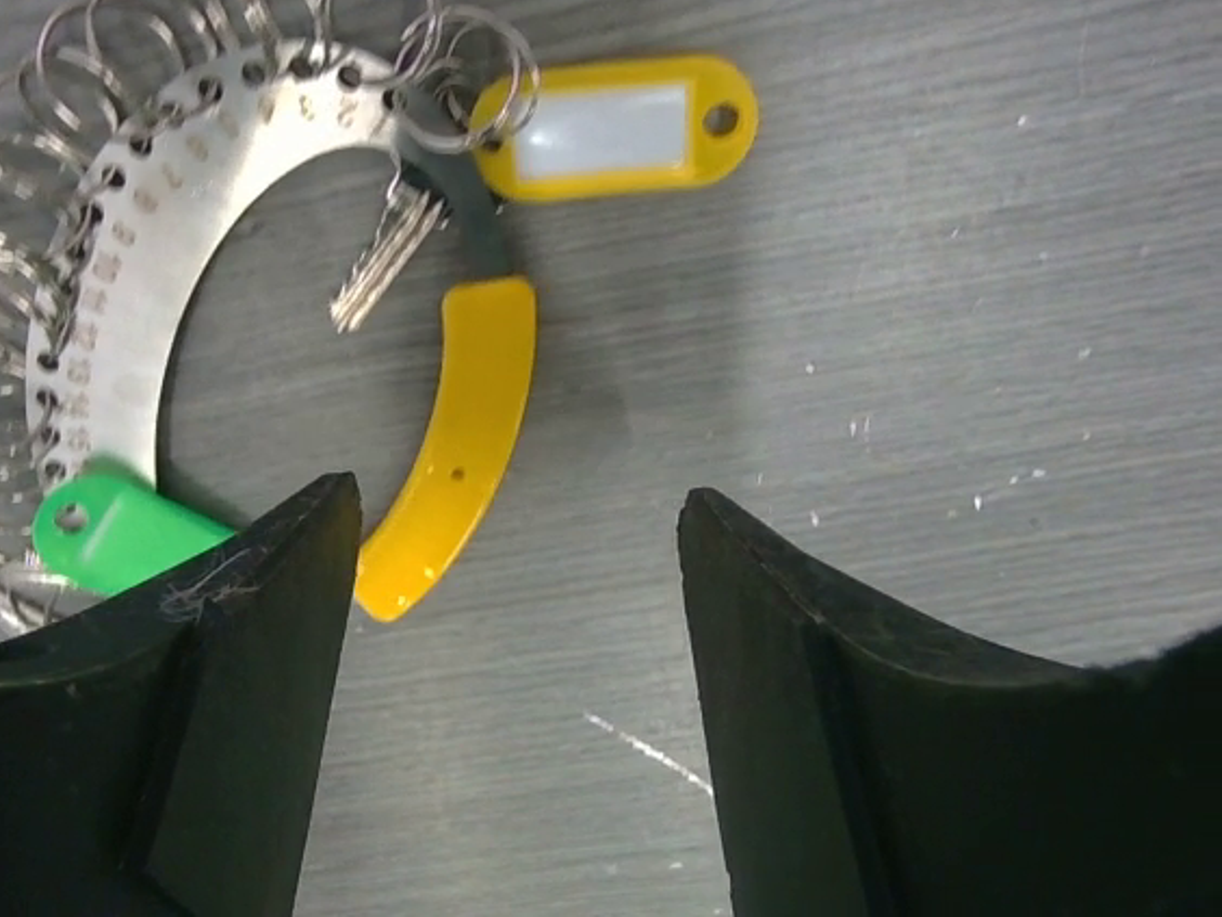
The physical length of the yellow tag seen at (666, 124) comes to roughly 0.042m.
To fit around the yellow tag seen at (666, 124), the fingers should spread 0.021m.
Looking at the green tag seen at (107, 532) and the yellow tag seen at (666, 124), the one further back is the green tag.
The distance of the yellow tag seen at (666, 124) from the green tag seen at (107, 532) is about 0.132m.
